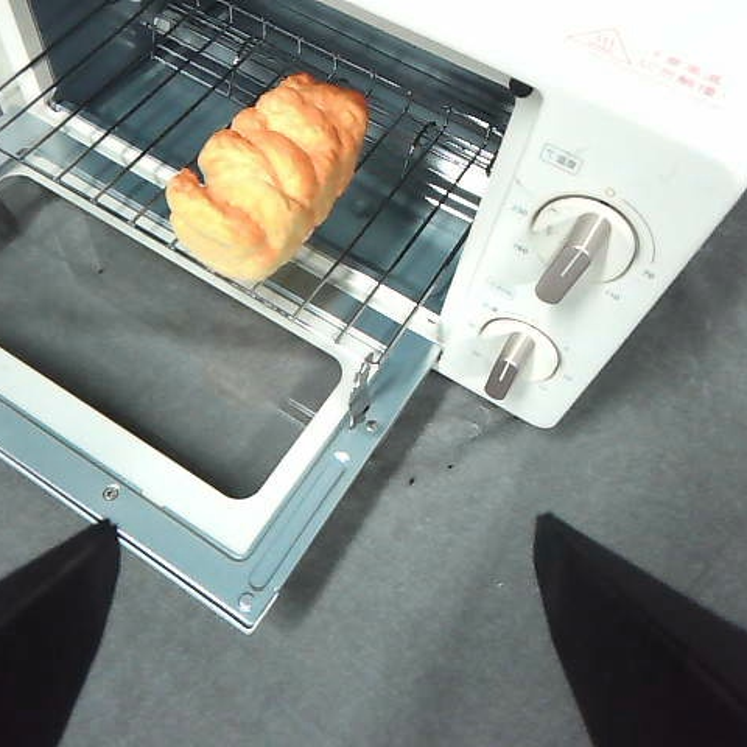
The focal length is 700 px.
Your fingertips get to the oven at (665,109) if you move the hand 9.7 cm to the right, 6.9 cm up and 11.4 cm forward.
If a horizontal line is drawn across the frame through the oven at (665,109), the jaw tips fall below it.
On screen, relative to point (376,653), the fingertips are higher.
